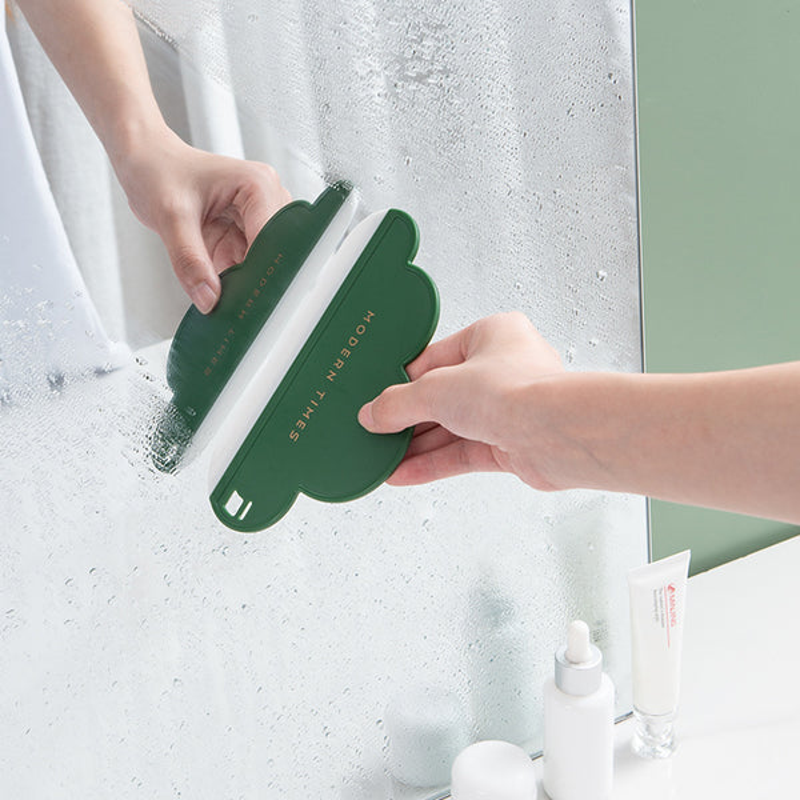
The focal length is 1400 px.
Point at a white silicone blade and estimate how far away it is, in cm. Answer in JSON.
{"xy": [282, 344], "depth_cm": 67.2}
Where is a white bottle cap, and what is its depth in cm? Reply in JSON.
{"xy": [494, 772], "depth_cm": 75.6}
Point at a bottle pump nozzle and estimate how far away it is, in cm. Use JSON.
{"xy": [579, 662], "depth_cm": 75.9}
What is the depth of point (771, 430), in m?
0.556
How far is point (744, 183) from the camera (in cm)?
88.7
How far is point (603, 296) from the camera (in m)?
0.787
